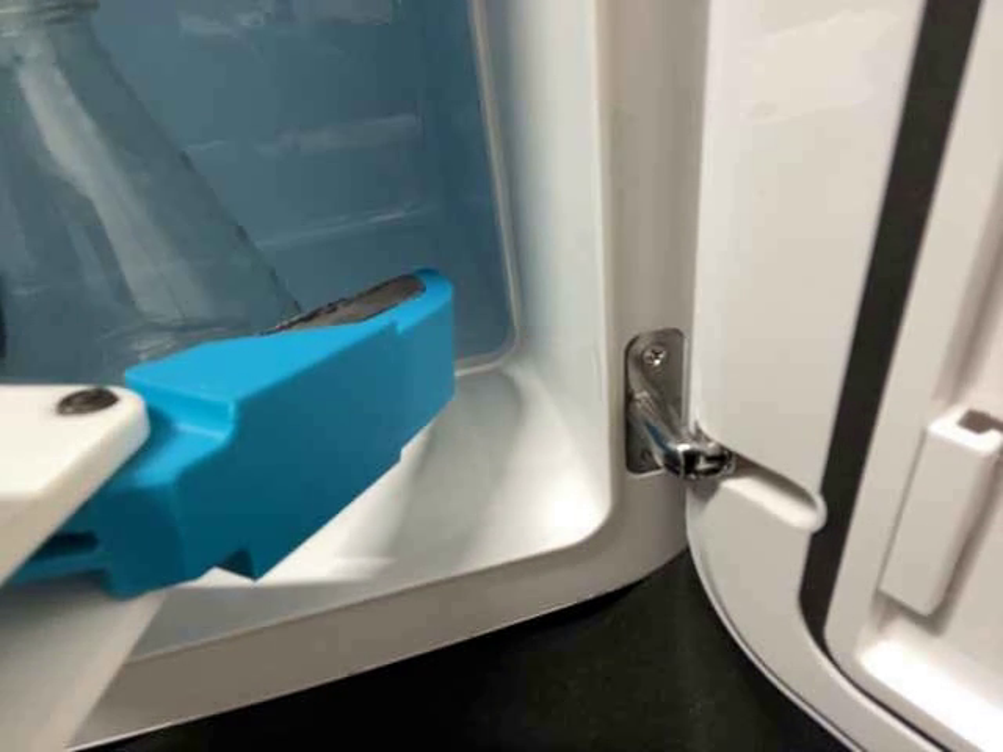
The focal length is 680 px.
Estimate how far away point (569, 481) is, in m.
0.17
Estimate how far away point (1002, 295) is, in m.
0.08
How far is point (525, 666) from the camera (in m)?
0.16
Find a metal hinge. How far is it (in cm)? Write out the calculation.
Location: (666, 412)
Endpoints: (681, 331), (681, 477)
Size in pixels = 477 - 331 = 146 px
True size ~ 2.7 cm
Depth = focal length * true size / size in pixels = 680 * 2.7 / 146 = 12.6 cm
